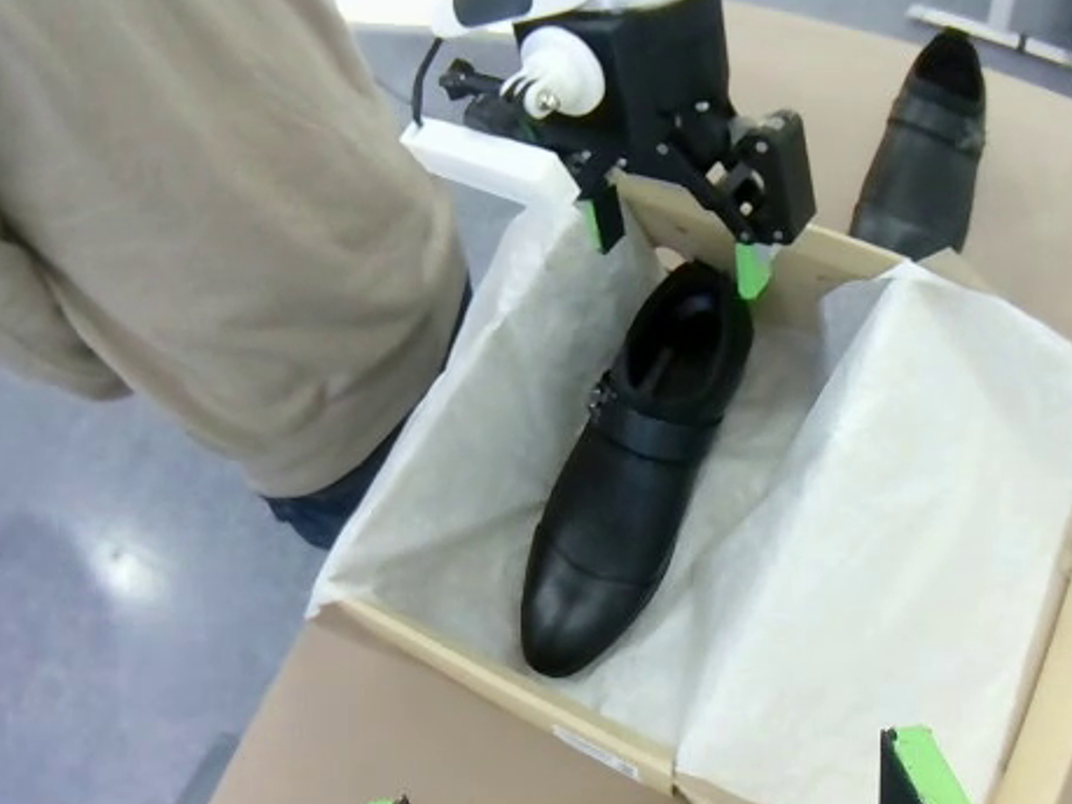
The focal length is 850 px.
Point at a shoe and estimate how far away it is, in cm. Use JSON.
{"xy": [641, 463], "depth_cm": 48.7}
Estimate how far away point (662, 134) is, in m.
0.329
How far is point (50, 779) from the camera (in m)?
1.547
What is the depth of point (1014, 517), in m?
0.483
